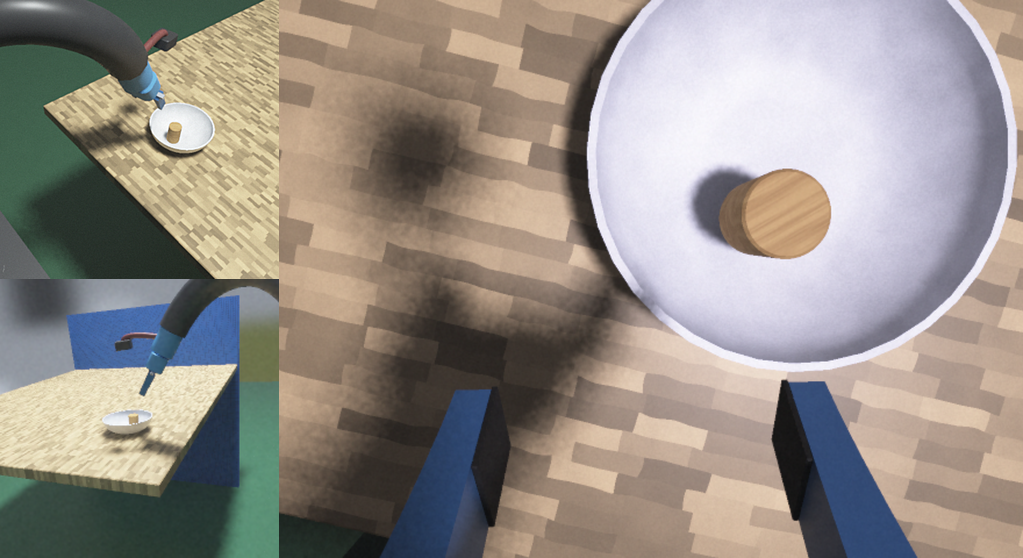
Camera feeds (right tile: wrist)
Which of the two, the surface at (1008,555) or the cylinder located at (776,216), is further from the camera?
the surface at (1008,555)
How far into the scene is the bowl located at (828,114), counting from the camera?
23.7cm
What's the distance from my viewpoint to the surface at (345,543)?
108.4cm
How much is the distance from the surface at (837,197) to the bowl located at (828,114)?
3.4cm
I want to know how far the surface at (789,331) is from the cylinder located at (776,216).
5.3cm
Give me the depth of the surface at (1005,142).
20.4cm
